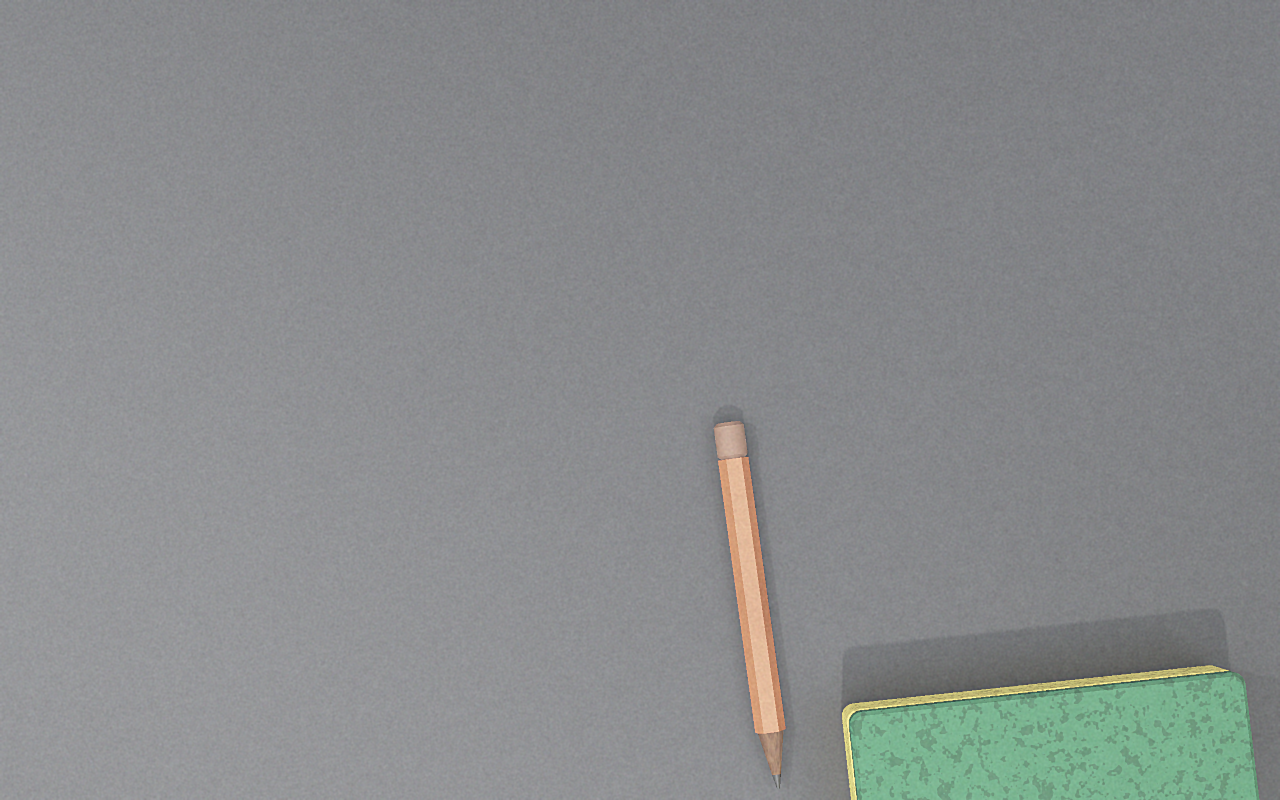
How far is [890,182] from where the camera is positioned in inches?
21.90

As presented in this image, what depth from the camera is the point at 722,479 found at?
1.796 feet

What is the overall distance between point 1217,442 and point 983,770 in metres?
0.112

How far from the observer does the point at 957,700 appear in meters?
0.529

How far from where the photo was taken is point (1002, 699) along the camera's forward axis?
1.725 feet

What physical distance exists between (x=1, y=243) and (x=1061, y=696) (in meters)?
0.310

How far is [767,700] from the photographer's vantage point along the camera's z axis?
21.34 inches

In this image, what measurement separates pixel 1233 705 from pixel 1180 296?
0.111 metres

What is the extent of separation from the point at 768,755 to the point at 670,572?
0.055 meters

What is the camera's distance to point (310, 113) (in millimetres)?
557

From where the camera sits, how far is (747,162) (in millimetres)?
557

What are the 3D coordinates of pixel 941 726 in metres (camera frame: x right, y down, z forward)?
(0.078, 0.084, 0.525)

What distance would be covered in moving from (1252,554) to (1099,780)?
3.09 inches

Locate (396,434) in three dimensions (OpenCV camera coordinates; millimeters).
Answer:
(-66, 9, 553)

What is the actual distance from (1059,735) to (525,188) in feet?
0.668

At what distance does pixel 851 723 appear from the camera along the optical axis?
526mm

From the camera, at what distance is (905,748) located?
525 mm

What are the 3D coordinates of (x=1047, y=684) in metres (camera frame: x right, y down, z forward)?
(0.109, 0.076, 0.543)
